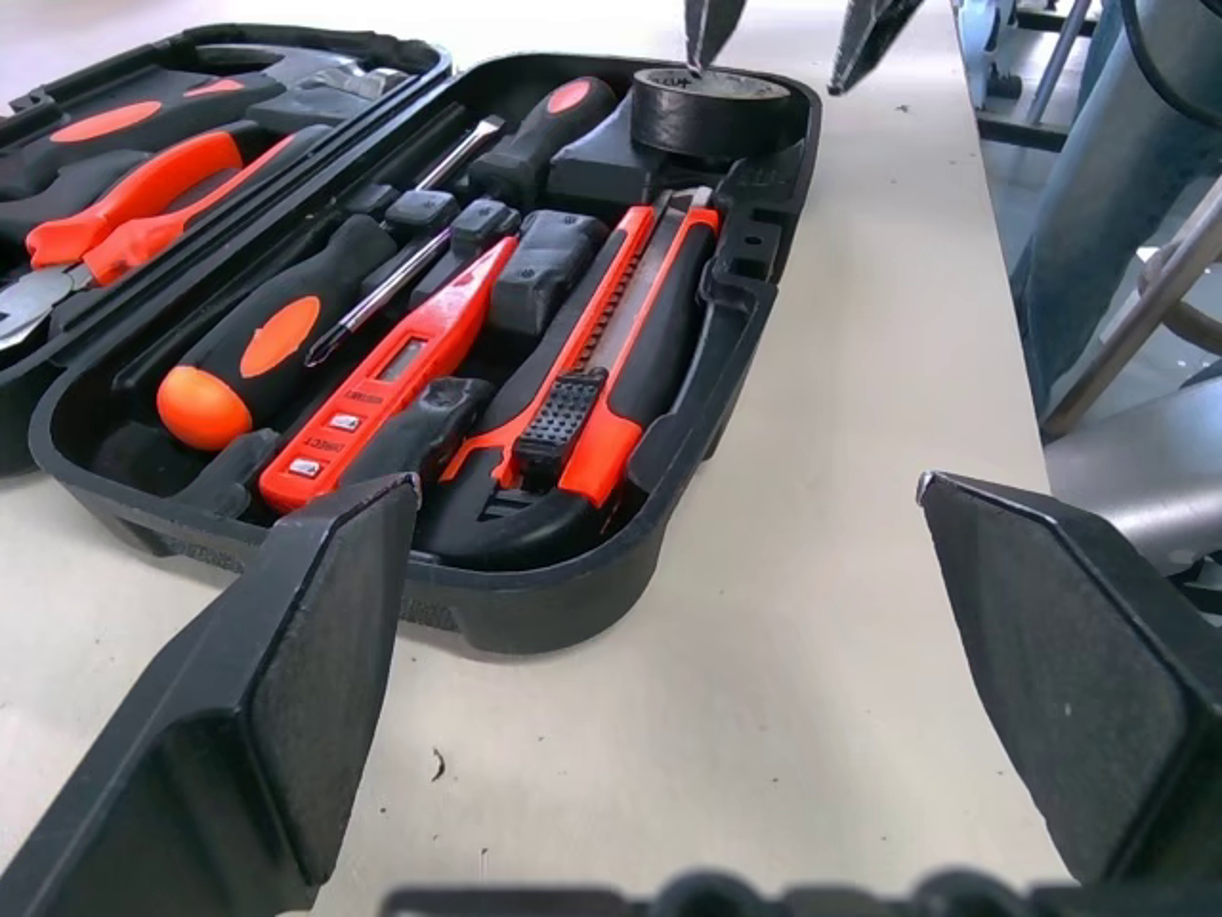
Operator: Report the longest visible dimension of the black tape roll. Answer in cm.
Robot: It's about 4.8 cm long.
